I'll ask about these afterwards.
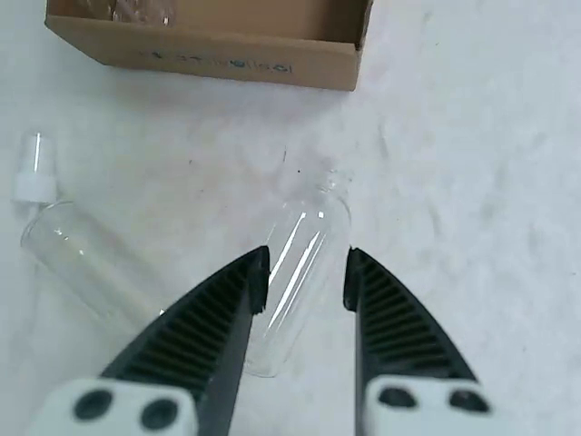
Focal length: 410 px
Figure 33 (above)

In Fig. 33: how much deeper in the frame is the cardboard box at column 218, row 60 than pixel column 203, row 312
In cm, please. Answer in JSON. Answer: {"answer_cm": 10.9}
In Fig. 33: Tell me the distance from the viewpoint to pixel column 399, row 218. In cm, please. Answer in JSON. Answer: {"answer_cm": 23.0}
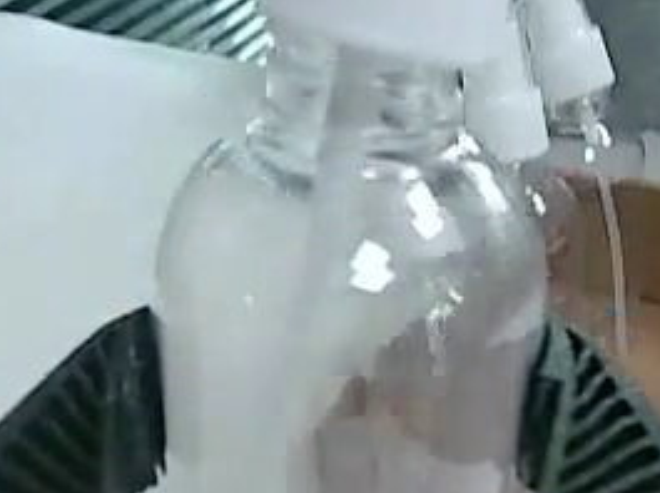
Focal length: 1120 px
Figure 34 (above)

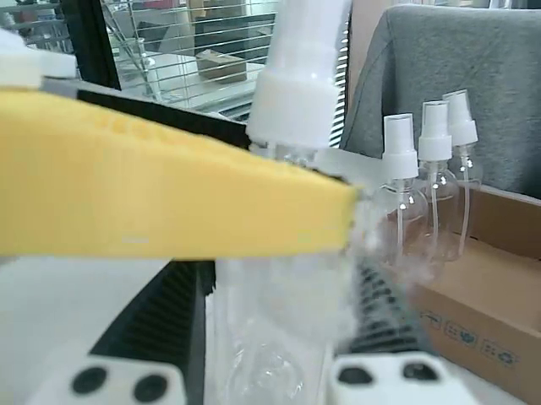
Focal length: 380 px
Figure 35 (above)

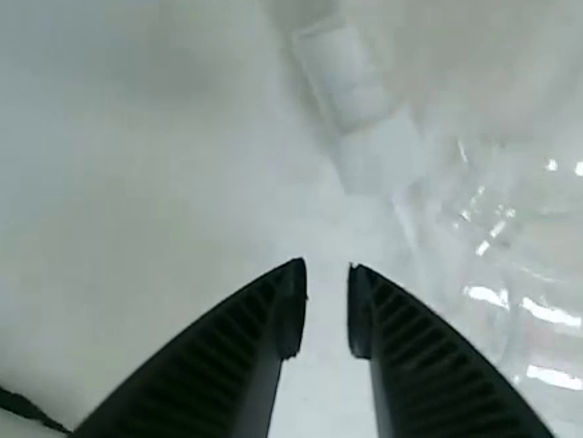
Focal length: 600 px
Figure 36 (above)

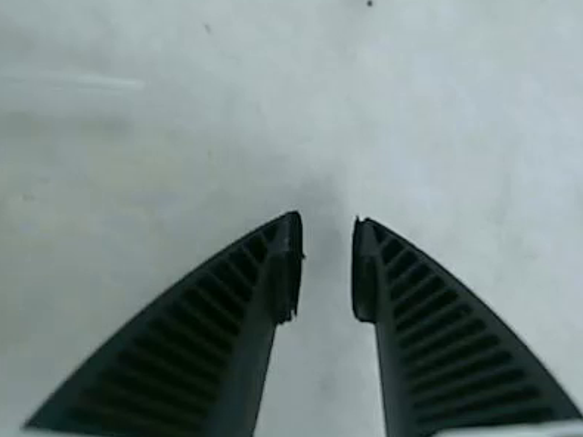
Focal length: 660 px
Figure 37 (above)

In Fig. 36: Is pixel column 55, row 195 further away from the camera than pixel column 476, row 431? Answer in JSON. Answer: {"answer": true}
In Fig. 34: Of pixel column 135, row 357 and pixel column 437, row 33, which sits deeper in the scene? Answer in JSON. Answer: {"answer": "pixel column 135, row 357"}
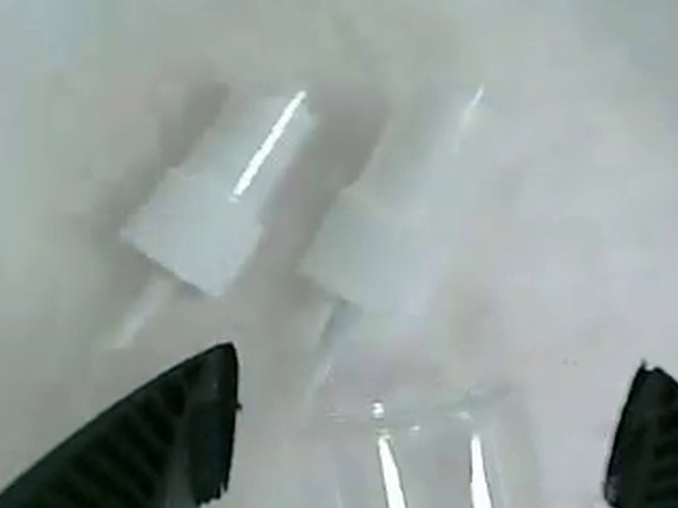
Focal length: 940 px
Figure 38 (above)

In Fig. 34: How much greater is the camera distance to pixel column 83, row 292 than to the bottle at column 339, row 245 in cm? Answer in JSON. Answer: {"answer_cm": 37.2}
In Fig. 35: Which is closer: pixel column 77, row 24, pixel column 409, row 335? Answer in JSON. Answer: {"answer": "pixel column 409, row 335"}
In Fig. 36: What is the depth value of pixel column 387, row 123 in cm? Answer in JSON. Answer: {"answer_cm": 16.5}
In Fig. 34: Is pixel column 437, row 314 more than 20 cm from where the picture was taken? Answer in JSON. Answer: {"answer": false}
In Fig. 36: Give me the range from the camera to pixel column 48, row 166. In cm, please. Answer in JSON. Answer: {"answer_cm": 17.0}
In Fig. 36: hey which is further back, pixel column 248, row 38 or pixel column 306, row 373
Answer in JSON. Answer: {"answer": "pixel column 306, row 373"}
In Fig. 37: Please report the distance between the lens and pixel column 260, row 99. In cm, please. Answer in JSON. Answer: {"answer_cm": 13.2}
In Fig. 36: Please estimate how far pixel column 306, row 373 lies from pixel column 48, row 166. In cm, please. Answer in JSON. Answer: {"answer_cm": 9.6}
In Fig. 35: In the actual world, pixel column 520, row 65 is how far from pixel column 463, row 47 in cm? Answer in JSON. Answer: {"answer_cm": 6.6}
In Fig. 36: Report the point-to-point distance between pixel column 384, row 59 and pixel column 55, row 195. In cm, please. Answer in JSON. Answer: {"answer_cm": 9.7}
